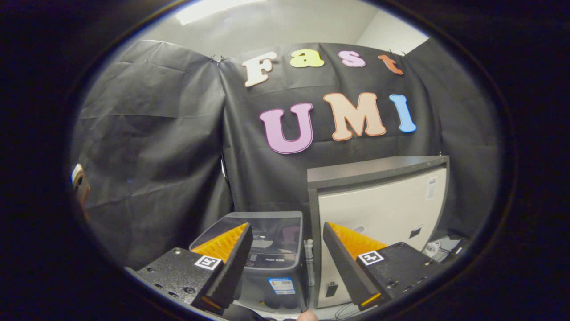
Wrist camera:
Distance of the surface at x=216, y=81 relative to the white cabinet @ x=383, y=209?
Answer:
111.6 cm
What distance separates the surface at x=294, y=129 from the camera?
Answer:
71.2 cm
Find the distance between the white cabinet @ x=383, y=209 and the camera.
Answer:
22.7 cm
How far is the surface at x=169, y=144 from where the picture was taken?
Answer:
46.6 cm
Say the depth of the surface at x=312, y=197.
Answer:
24.3 cm
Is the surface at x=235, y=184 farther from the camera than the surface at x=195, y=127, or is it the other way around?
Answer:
the surface at x=235, y=184
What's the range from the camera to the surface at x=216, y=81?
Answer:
73.0 cm
